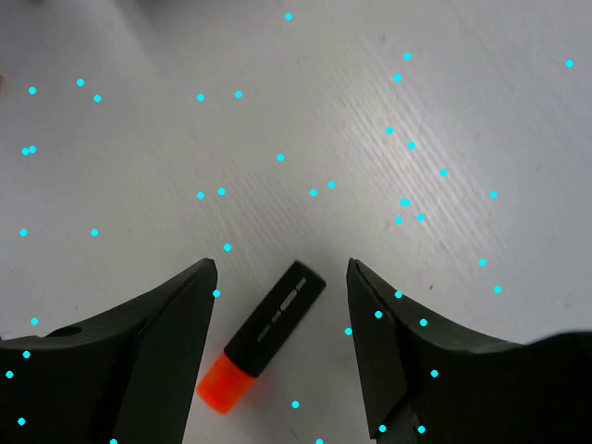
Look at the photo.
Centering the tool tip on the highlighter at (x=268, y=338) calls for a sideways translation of 10 millimeters left.
